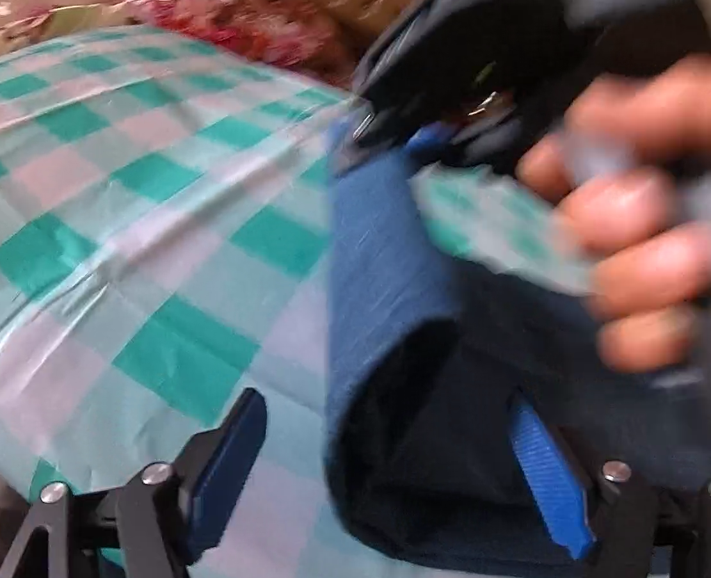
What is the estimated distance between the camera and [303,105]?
45.7cm

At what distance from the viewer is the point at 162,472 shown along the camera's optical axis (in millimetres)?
70

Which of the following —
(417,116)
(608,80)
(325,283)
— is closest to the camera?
(608,80)

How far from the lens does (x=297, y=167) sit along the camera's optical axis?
330 millimetres

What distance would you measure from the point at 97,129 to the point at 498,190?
48.9 cm

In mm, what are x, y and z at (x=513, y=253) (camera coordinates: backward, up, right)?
(-383, 37, 162)

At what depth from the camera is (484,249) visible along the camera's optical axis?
1.181 ft

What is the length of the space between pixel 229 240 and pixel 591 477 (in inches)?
8.81

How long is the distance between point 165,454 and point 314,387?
0.081 meters

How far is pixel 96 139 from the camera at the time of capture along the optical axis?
9.81 inches

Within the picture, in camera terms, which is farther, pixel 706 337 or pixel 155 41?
pixel 155 41

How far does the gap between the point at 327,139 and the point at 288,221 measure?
17.0 centimetres

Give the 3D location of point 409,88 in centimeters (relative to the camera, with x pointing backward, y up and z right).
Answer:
(-12.7, 7.1, 1.8)

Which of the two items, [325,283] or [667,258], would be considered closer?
[667,258]

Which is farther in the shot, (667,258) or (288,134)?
(288,134)

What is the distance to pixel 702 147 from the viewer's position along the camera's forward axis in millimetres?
62

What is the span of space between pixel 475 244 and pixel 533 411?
0.283m

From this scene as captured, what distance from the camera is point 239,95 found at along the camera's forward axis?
41.4cm

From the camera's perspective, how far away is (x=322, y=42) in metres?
0.962

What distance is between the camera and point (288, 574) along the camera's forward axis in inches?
4.81

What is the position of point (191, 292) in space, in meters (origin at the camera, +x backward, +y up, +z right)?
(-0.197, -0.001, -0.087)

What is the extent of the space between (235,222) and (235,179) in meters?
0.052

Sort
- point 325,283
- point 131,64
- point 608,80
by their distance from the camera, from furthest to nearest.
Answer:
point 131,64 > point 325,283 > point 608,80
